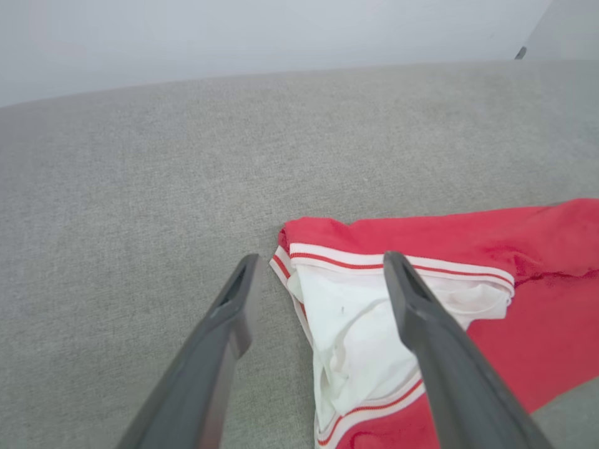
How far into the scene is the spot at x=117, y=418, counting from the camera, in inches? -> 7.6 in.
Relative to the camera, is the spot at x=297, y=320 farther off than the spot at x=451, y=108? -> No.
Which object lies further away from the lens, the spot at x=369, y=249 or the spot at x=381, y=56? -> The spot at x=381, y=56.
